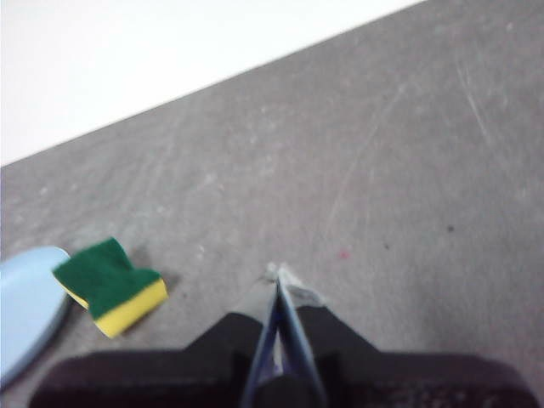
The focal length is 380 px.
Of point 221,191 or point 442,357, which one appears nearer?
point 442,357

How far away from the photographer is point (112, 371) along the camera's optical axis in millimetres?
54

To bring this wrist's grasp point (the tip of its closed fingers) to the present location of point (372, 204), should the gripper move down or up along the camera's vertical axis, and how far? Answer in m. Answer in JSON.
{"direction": "up", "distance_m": 0.028}

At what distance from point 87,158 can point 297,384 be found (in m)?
0.741

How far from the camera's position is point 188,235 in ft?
1.428

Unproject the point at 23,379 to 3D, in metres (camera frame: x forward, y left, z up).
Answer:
(0.364, 0.244, -0.169)

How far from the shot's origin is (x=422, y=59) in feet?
1.755

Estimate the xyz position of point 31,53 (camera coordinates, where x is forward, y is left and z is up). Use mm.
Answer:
(731, 472, 284)

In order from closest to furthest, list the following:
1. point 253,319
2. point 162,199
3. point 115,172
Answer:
point 253,319
point 162,199
point 115,172

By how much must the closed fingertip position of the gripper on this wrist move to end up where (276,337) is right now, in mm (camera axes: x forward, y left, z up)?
(2, 2, -14)

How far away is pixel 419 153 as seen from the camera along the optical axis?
39.3 centimetres

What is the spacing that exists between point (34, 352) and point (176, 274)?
0.472ft

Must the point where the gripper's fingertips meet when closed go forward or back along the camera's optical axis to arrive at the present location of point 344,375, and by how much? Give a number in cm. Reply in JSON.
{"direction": "back", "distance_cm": 6.9}

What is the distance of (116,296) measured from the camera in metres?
0.349

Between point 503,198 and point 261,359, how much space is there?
0.297 meters

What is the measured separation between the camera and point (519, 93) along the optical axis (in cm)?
40.4

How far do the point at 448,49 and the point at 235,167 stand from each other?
1.090 feet

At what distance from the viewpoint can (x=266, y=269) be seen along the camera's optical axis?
1.169 feet

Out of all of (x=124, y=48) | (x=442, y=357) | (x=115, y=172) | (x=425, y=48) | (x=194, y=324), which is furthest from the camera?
(x=124, y=48)

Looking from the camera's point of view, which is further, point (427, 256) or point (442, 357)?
point (427, 256)

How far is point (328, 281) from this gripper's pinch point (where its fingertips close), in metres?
0.205

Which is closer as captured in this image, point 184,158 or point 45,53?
point 184,158

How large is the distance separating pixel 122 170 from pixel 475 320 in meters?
0.549

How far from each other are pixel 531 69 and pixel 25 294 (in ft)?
2.086

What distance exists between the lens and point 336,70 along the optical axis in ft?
1.996

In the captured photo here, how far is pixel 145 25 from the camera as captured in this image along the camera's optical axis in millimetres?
706

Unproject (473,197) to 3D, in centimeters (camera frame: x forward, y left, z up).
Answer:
(32.8, -16.6, 0.4)
